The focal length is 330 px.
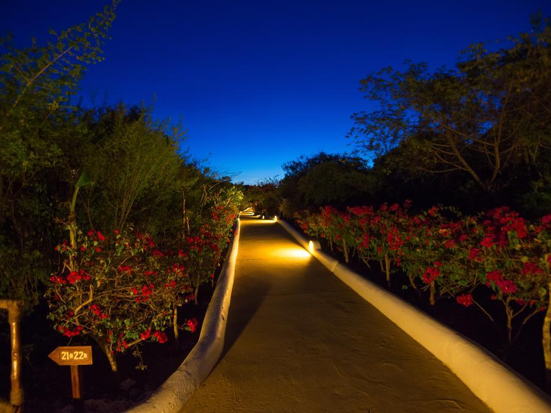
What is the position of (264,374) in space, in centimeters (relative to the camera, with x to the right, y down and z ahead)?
(-11, 167, 332)

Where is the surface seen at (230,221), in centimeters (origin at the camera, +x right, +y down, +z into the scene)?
(-178, 58, 1320)

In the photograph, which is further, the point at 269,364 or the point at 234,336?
the point at 234,336

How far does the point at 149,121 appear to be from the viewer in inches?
223

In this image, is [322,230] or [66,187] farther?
[322,230]

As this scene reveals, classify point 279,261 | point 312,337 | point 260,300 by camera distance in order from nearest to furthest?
1. point 312,337
2. point 260,300
3. point 279,261

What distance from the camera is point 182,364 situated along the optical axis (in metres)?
3.18

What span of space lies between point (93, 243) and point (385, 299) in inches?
155

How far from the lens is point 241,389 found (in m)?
3.07

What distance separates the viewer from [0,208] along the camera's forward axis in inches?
152

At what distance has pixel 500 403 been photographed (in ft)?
8.58

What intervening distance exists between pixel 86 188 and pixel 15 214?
89cm

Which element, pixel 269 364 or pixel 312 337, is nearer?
pixel 269 364

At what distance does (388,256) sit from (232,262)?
12.6 ft

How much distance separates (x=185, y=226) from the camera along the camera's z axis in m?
6.90

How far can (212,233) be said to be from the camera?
25.0ft

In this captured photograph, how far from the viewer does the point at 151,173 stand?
514cm

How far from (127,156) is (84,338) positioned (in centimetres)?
243

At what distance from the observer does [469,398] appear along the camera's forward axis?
9.32 feet

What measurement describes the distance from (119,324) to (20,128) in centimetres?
215

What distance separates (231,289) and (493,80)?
7267 mm

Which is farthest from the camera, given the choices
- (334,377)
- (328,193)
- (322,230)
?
(328,193)

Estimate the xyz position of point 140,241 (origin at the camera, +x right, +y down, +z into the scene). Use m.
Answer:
(-1.40, 0.37, 3.44)
